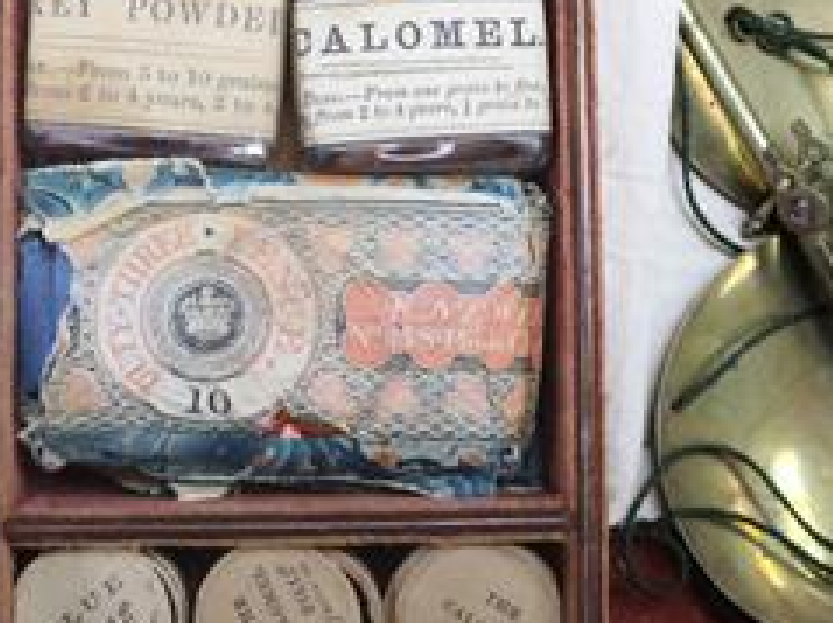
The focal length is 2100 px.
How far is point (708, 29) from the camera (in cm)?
31.7
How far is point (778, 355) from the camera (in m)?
0.313
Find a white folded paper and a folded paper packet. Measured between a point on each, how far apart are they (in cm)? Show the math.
White folded paper: at (656, 201), depth ≈ 31.5 cm
Folded paper packet: at (278, 327), depth ≈ 29.4 cm
Offset across the image ≈ 6.0 cm
Depth offset = 31.5 - 29.4 = 2.1 cm
Straight-line distance = √(offset across the image² + depth offset²) = √(6.0² + 2.1²) = 6.4 cm
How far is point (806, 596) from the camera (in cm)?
30.7
